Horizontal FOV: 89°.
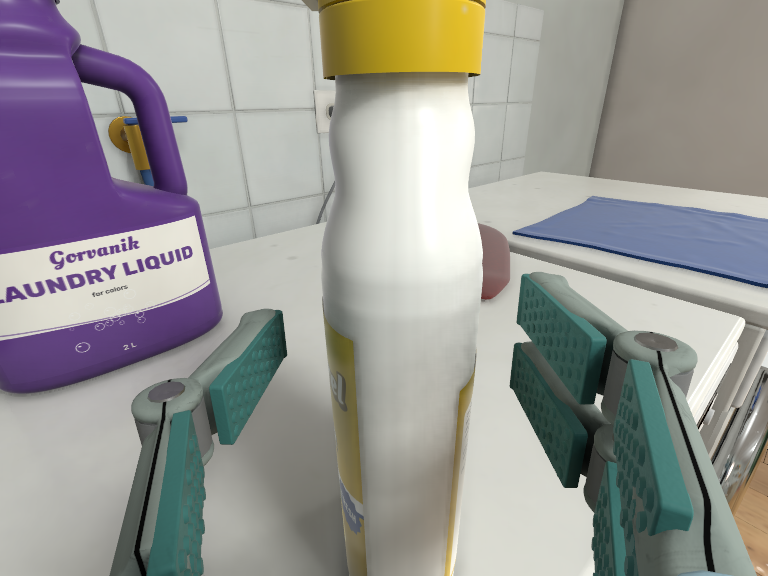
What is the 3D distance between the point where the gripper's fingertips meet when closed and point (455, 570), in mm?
114

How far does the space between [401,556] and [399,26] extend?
0.144m

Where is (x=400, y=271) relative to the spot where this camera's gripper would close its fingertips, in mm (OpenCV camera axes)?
(-1, -24, -45)

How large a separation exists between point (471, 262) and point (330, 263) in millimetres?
33

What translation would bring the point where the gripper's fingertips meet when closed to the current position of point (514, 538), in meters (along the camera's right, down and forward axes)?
(0.056, 0.097, 0.054)

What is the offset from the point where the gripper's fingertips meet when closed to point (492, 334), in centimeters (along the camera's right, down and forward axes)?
(9.0, 2.0, 21.3)

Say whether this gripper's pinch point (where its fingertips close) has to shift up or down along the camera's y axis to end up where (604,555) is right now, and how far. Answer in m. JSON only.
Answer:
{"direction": "down", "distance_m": 0.028}

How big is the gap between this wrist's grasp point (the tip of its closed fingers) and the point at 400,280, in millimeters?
50

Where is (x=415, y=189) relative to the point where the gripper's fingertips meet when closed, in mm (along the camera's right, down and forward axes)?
(2, -42, -43)

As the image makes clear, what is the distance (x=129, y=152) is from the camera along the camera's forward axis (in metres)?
0.543

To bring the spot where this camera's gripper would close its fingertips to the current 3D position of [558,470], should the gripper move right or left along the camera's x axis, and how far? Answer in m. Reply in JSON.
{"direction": "right", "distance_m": 0.041}

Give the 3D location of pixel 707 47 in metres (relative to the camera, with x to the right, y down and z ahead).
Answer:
(0.995, -0.740, 1.205)

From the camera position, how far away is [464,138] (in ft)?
0.306

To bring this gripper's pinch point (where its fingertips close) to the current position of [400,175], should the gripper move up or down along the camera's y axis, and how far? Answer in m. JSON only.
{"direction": "up", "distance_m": 0.045}

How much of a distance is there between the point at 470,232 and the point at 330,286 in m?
0.036

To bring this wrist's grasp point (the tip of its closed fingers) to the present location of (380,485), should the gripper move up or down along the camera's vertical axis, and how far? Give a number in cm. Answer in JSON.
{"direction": "down", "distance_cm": 3.5}

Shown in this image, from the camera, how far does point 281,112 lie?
66.9 centimetres

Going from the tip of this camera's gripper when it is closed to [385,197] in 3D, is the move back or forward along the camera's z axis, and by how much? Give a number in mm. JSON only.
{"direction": "back", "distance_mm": 43}

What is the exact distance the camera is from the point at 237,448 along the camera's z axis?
0.234m

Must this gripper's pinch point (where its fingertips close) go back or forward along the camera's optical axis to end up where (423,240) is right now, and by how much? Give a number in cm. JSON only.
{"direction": "back", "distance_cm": 4.4}
